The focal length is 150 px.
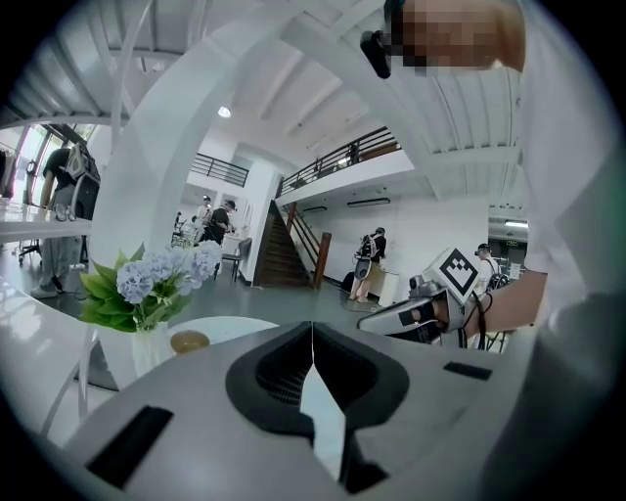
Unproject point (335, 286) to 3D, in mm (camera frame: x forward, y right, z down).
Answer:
(3893, 617, 959)

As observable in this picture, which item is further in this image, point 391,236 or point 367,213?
point 367,213

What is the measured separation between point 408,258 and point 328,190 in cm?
240.8

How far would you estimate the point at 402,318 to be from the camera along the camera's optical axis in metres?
0.166

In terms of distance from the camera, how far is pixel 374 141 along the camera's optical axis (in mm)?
2716

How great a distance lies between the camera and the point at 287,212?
5.082 meters

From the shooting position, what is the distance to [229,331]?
495mm

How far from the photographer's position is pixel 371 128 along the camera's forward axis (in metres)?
3.304

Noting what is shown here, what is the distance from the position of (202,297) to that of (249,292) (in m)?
0.724

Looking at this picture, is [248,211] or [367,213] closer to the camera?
[248,211]

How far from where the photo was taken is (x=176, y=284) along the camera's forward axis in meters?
0.148

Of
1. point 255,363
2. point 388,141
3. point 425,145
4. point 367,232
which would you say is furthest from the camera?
point 367,232

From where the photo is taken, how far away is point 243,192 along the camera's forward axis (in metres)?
4.996

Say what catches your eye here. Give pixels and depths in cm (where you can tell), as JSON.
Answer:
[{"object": "flowers", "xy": [157, 278]}, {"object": "brown bowl", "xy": [189, 341], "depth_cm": 33.2}]

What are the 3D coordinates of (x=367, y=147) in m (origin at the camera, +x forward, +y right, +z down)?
(2.800, 1.209, -2.312)

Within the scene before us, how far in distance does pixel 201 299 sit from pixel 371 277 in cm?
309.8

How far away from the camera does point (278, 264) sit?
3154mm

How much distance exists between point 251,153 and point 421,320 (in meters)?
6.479
